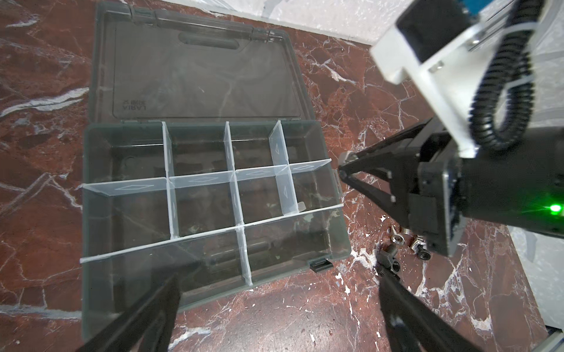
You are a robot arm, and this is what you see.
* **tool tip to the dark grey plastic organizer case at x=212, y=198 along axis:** 0.176m
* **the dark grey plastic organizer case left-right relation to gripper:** left
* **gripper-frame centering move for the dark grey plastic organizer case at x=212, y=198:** left: 0.094m and down: 0.065m
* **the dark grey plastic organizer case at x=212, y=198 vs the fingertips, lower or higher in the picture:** higher
